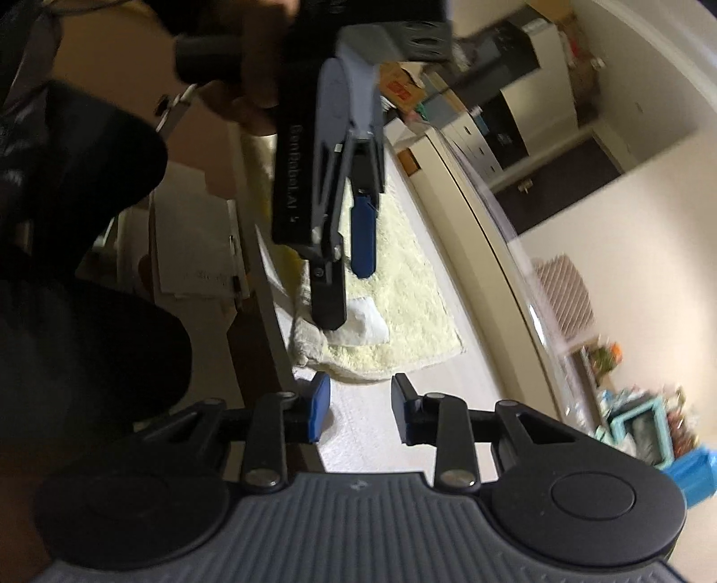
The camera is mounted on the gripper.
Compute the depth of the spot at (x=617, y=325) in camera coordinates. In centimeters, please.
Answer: 142.0 cm
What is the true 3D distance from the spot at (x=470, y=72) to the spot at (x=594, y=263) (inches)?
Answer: 75.3 in
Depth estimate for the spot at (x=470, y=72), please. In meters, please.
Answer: 2.245 m
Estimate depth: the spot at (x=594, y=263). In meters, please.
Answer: 1.546 m
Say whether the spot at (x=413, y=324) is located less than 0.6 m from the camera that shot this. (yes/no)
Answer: Yes
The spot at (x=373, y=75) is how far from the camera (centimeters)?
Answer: 17.1 cm
